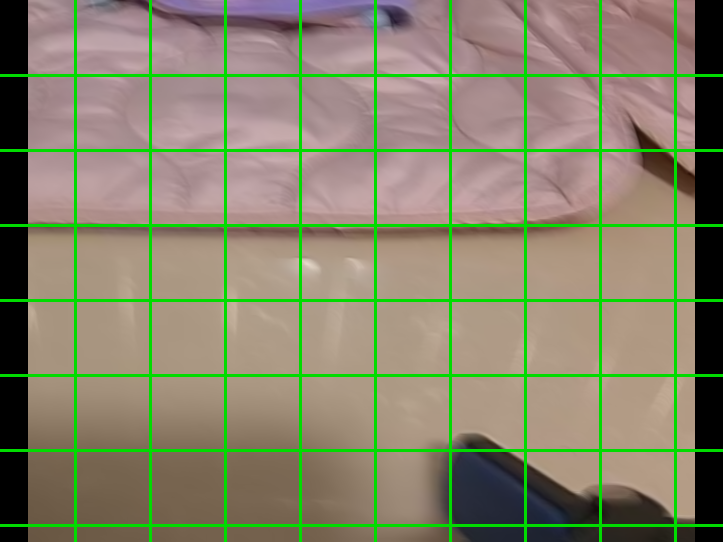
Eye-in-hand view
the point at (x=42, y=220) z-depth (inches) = 8.4
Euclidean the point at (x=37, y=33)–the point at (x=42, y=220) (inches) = 5.7
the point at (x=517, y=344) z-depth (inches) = 8.0
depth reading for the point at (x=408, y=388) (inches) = 7.4
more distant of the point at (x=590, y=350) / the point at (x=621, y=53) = point at (x=621, y=53)
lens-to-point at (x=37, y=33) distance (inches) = 12.4
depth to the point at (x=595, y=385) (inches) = 7.7
